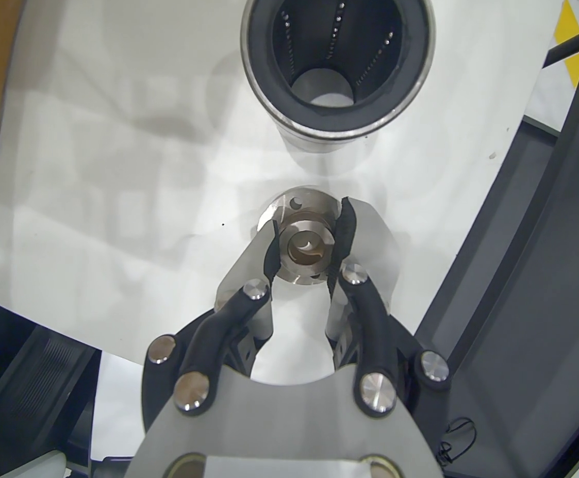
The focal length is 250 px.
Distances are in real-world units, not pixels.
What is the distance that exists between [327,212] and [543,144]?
34.41 inches

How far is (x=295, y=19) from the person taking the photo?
0.073 metres

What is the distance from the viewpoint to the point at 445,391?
6.5 centimetres

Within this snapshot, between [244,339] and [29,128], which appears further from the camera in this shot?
[29,128]

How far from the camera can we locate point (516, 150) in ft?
1.999

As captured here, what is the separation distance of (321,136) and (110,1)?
6.12 inches

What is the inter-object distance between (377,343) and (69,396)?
0.724 meters

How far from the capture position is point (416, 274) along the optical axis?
0.146m

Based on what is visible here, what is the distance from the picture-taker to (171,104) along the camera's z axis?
0.129 meters

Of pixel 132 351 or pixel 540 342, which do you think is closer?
pixel 132 351

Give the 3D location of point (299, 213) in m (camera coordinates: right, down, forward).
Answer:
(0.004, -0.012, 0.119)

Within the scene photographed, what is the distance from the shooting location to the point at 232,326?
80 millimetres

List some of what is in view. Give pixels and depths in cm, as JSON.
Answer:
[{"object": "small flanged metal bushing", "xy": [304, 248], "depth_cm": 12.0}]

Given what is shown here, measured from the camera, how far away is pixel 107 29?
0.393 ft

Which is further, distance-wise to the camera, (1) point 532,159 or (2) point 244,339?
(1) point 532,159

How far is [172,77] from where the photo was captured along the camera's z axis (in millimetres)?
125

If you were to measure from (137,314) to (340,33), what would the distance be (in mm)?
197

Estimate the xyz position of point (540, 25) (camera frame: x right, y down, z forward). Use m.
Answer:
(0.131, -0.110, 0.102)
